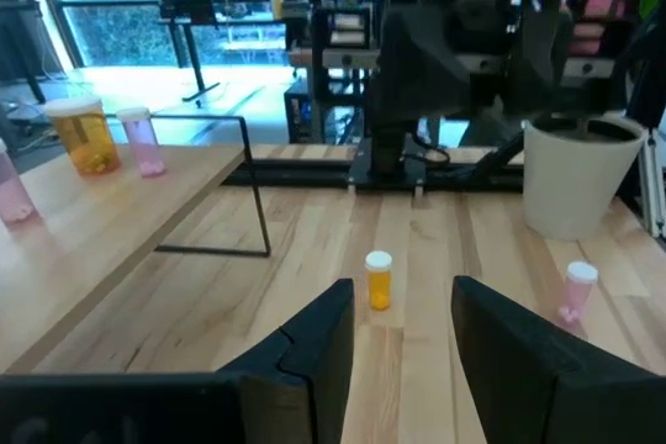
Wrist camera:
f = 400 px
For someone opposite the camera, to bring the small orange white-capped medicine bottle at <379, 258> closer to the small pink bottle at <581, 271>, should I say move it to your right or left?
left

If the image were mirrored left-to-right, which side would the small pink bottle at <581, 271> be on relative to the small orange white-capped medicine bottle at <379, 258>, right or left?
left

